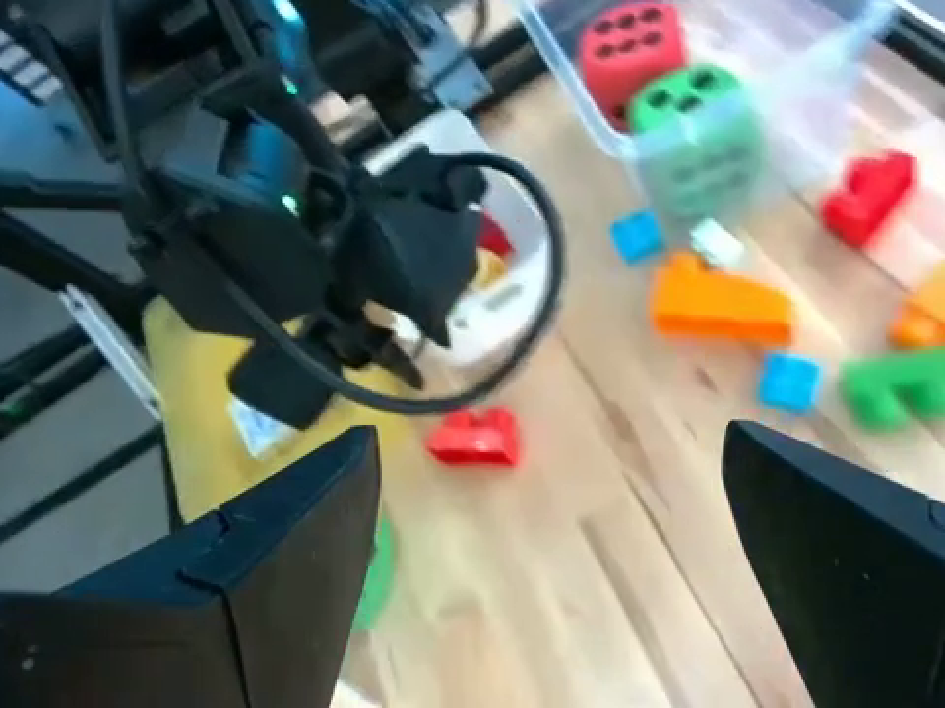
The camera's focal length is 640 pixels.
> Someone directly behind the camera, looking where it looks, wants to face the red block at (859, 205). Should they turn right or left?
right
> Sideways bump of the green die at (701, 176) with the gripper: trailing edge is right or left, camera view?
left
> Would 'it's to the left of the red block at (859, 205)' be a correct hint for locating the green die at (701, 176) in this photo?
yes
